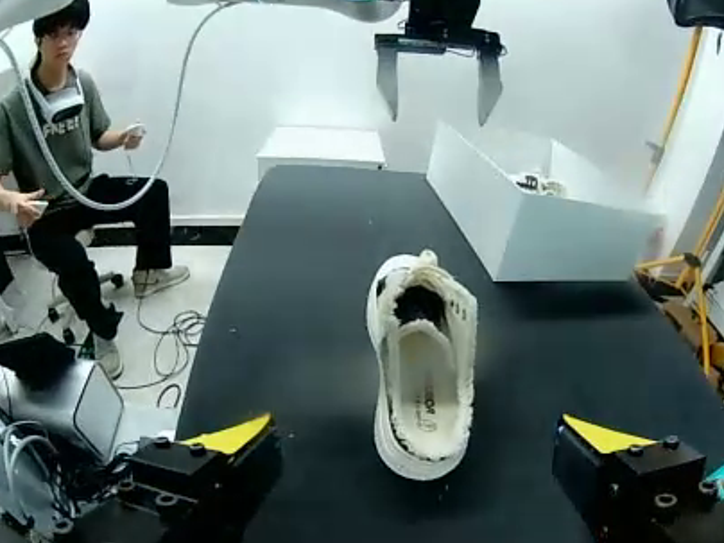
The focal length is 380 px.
Prompt: Quick one: depth of pixel 572,6?
Response: 113.0 cm

Prompt: What depth does the camera see pixel 386,205 at?
Response: 67.5 cm

Prompt: Say which is nearer to the lens: pixel 409,34 or pixel 615,353.
Response: pixel 409,34

Prompt: please estimate depth for pixel 680,189
Response: 154.0 cm

Prompt: Which is nearer to the camera, would you say: pixel 676,31 or pixel 606,337?
Response: pixel 606,337

Prompt: Checking: how far is pixel 615,353 from pixel 572,6?
Response: 155.3 cm

Prompt: Not the pixel distance, the real one: how far is pixel 386,205 from pixel 676,31?
Response: 181.9 cm

Prompt: From pixel 606,337, how far is pixel 680,189?
Response: 191.3 cm

